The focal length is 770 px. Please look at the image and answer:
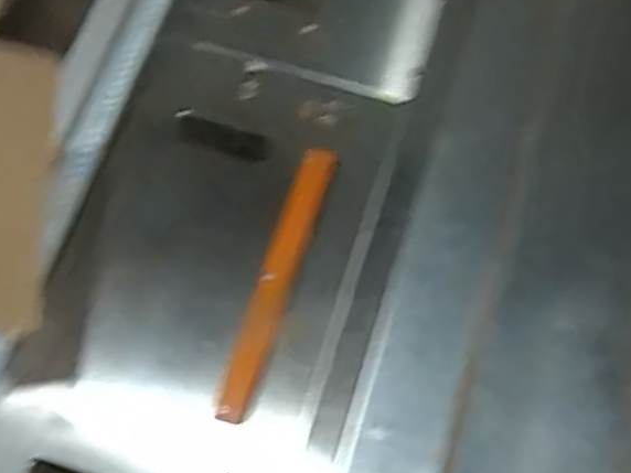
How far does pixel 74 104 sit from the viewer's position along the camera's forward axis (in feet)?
2.214

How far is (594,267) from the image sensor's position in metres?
0.663

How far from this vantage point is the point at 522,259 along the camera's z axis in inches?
26.34

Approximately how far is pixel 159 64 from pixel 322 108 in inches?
6.31

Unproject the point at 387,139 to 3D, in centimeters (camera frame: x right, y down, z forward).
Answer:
(6.6, -8.9, 70.9)

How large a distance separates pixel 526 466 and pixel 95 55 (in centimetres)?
50.7

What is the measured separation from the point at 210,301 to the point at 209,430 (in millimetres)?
109

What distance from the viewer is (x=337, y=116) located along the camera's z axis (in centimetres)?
72.0

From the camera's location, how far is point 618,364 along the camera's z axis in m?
0.622

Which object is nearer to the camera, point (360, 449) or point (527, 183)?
point (360, 449)

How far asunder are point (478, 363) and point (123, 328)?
0.297m

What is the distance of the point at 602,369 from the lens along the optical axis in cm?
62.1

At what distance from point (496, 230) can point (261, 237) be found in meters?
0.207

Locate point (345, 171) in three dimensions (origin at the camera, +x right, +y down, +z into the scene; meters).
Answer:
(0.027, -0.059, 0.699)

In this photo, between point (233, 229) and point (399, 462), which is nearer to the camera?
point (399, 462)

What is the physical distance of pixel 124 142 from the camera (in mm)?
688

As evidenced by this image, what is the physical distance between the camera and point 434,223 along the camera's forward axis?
67.9cm

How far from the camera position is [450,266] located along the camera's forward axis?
0.664m

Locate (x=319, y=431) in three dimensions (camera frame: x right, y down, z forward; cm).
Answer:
(0.3, 15.5, 60.7)

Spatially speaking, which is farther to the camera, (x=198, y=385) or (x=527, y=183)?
(x=527, y=183)

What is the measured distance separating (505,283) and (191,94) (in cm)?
33.4
